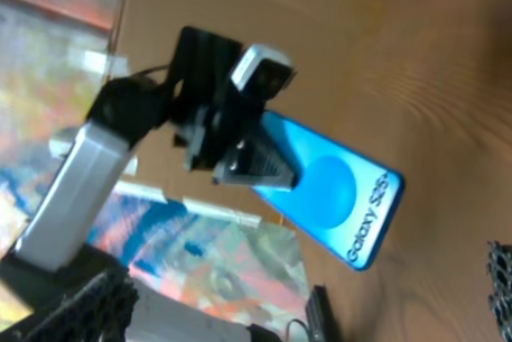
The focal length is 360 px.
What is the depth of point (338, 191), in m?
0.267
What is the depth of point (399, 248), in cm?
51.1
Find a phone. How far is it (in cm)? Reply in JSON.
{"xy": [338, 204], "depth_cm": 26.6}
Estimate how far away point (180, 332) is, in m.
0.466
